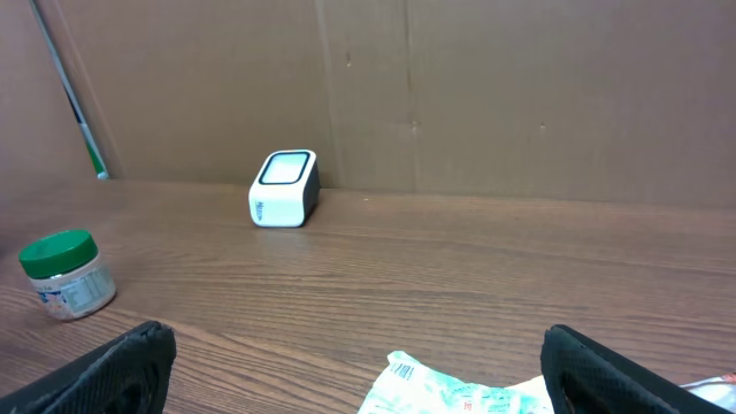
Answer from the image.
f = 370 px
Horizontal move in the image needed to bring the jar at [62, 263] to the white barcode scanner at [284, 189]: right.
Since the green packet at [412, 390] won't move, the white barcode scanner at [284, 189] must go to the right in the image to meet it.
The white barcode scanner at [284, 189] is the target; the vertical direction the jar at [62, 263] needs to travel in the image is up.
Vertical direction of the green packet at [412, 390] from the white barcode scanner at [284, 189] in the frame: down
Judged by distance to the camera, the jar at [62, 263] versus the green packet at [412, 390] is farther.
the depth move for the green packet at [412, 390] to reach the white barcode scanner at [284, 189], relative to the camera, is farther
